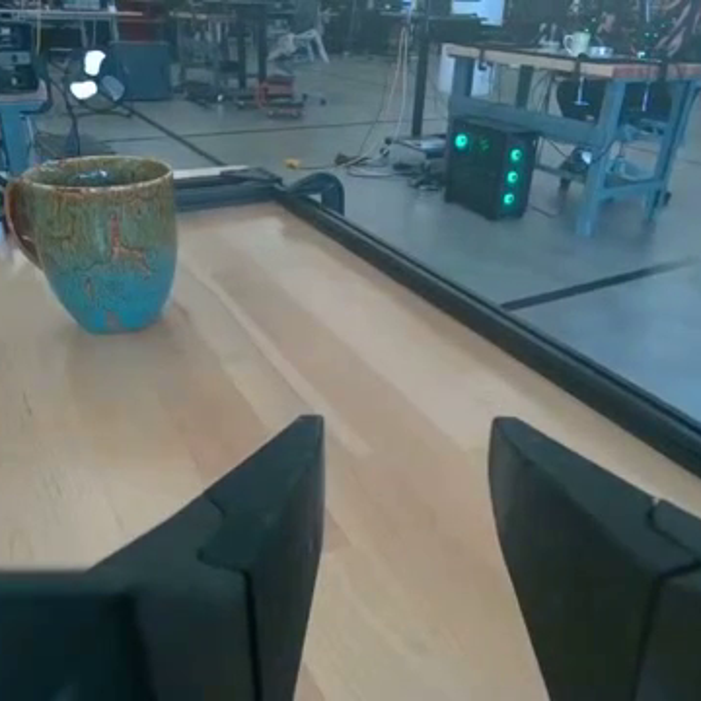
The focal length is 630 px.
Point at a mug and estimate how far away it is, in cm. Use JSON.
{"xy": [86, 205], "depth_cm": 40.8}
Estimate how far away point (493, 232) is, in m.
3.31
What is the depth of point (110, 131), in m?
3.93
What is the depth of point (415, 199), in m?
3.75
